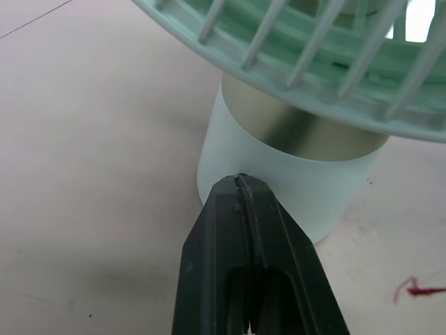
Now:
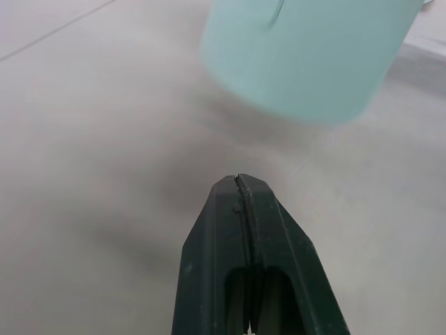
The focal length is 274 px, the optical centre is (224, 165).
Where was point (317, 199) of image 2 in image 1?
[328, 235]
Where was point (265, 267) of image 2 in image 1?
on the gripper
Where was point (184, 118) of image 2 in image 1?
[148, 149]
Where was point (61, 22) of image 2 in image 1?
out of view
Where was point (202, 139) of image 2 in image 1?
[174, 175]
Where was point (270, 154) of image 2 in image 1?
hidden
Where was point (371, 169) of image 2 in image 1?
[379, 187]
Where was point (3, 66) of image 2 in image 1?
out of view
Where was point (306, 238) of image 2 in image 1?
on the gripper
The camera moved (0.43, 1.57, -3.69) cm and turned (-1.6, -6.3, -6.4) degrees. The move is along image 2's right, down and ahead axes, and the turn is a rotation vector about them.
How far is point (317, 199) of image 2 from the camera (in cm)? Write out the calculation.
Same point in image 1: (328, 235)
Lens distortion: small
With the camera's turn undone = (328, 235) rotated by (1.6, 6.3, 6.4) degrees = (355, 243)
Disparity in y = 243 - 199 = 44 px
Pixels from centre = 243 - 165 = 78 px
Depth = (focal length * move down - pixels from centre * move ahead) / disparity = (274 * 1.57 - 78 * (-3.69)) / 44 = (430.18 - (-287.82)) / 44 = 718 / 44 = 16.3 cm
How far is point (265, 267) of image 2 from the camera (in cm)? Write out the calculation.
Same point in image 1: it moves with the camera, so can't triangulate
Depth by eye: about 5.7 cm
